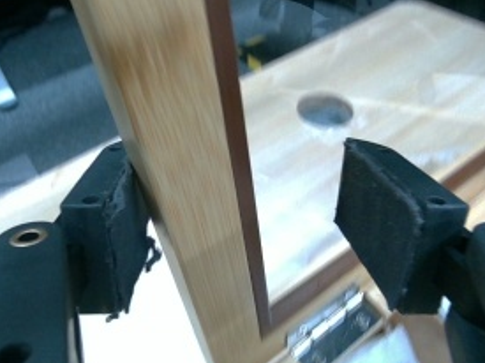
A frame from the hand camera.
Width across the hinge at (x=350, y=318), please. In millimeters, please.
16 millimeters
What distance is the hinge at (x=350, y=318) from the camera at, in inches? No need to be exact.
6 inches
